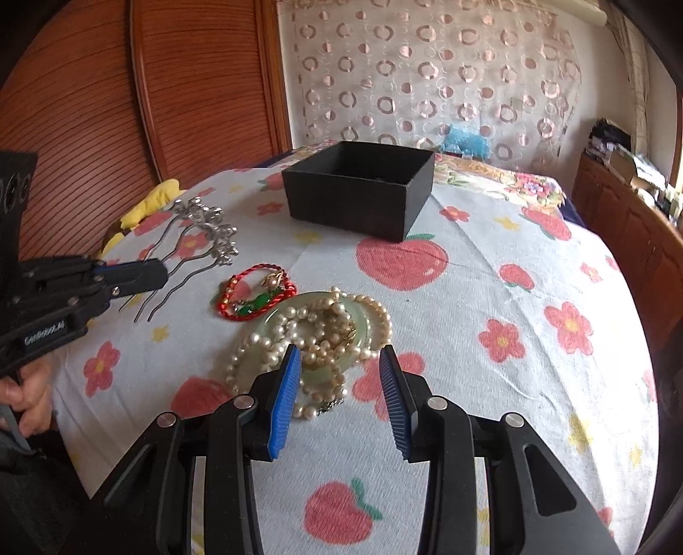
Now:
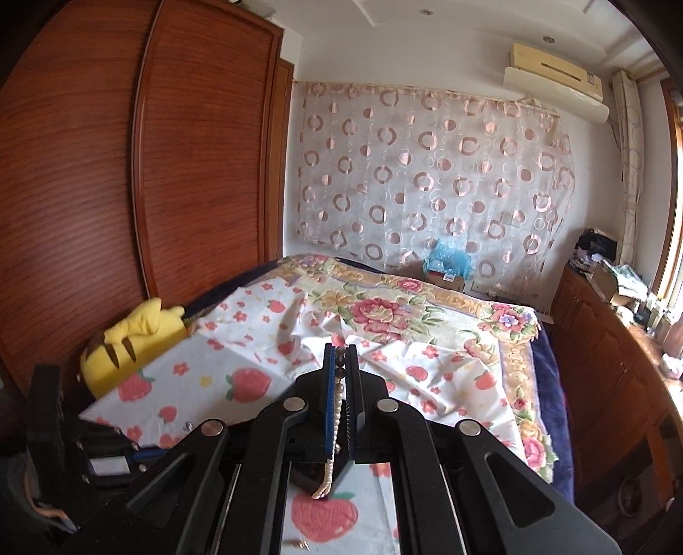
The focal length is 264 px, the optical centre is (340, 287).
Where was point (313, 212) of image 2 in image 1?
[320, 113]
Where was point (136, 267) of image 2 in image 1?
[149, 168]
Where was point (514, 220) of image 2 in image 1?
[524, 105]
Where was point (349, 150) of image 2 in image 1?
[348, 50]
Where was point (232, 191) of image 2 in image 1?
[237, 88]
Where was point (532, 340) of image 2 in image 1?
[560, 206]
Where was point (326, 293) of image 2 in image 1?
hidden
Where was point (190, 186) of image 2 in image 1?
[195, 86]
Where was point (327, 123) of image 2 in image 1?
[320, 30]
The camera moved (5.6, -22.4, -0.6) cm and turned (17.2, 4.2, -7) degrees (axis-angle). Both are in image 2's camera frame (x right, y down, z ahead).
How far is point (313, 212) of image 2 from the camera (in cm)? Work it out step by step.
In image 1: (320, 113)
Lens distortion: too large to triangulate
Depth ≈ 225.5 cm
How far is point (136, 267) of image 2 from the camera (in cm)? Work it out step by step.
In image 1: (149, 168)
Lens distortion: too large to triangulate
Depth ≈ 75.9 cm
